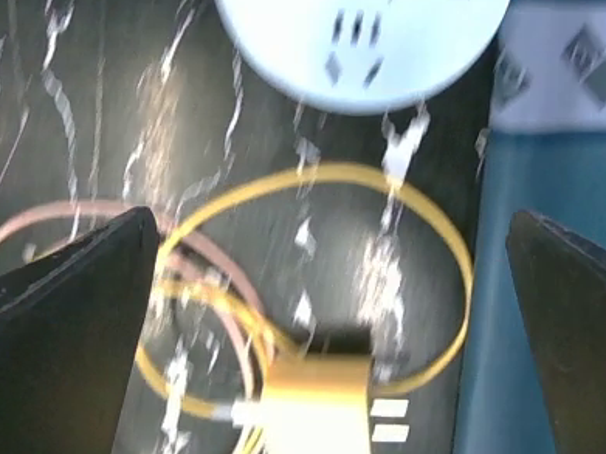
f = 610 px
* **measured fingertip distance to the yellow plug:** 4.6 inches
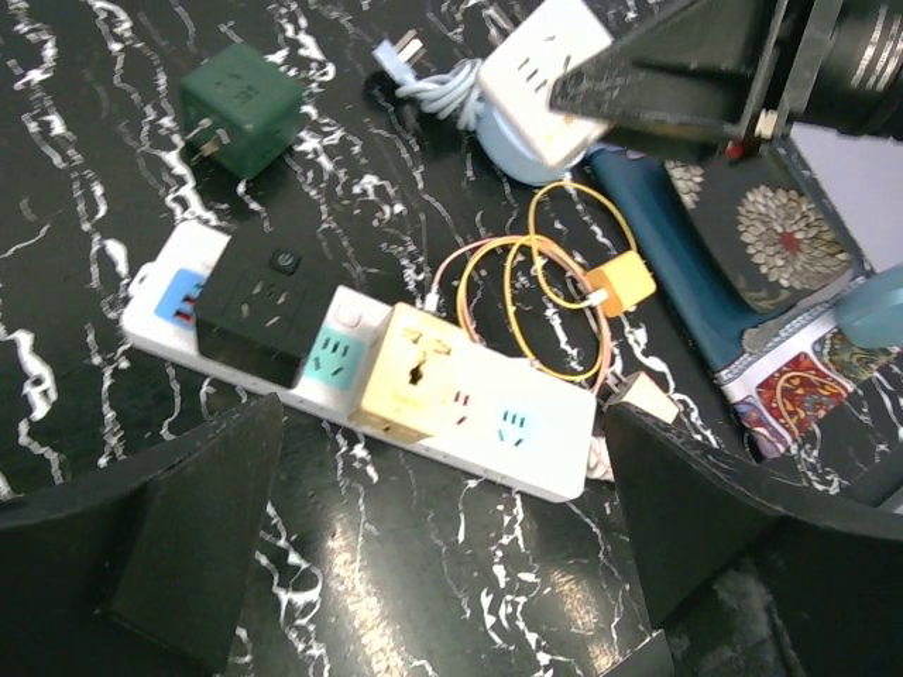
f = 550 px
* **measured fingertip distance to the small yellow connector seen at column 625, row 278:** 13.4 inches
